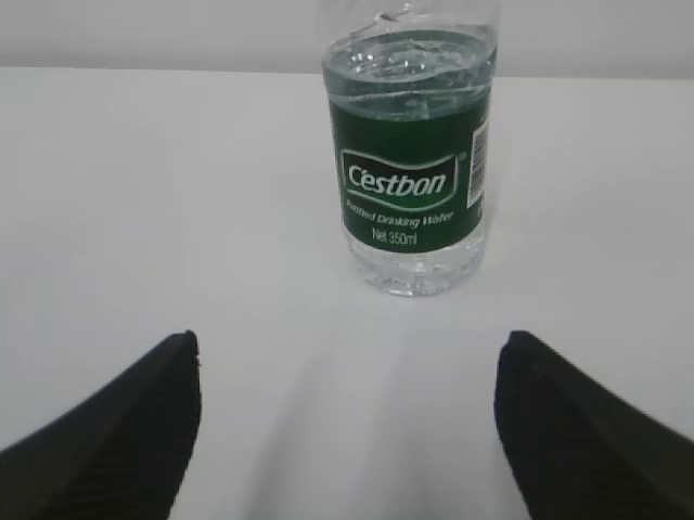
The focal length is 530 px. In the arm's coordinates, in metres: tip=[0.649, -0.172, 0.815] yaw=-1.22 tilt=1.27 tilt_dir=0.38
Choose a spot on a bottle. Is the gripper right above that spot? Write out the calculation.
Bottle: pixel (408, 67)
Where the gripper would land: (363, 472)
Error right in the picture ≈ 0.025 m
Error up in the picture ≈ 0.085 m
Picture right, in the arm's axes = (cos(yaw), sin(yaw)) = (cos(-1.22), sin(-1.22)) = (0.344, -0.939)
Picture up, in the arm's axes = (-sin(yaw), cos(yaw)) = (0.939, 0.344)
Move = error right × picture right + error up × picture up = 0.025 × (0.344, -0.939) + 0.085 × (0.939, 0.344) = (0.088, 0.006) m
New position = tip + move = (0.649, -0.172) + (0.088, 0.006) = (0.737, -0.166) m
Distance to move = √(0.088² + 0.006²) = 0.088 m
Lined up (within 0.02 m)? 0.088 ≥ 0.02, so no
